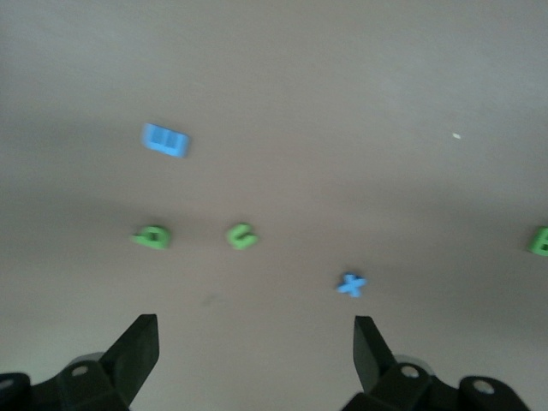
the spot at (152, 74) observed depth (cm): 31.4
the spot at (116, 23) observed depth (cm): 30.1
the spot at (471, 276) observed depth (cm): 38.1
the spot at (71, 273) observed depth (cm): 37.1
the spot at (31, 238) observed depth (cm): 35.8
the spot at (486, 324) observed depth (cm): 40.0
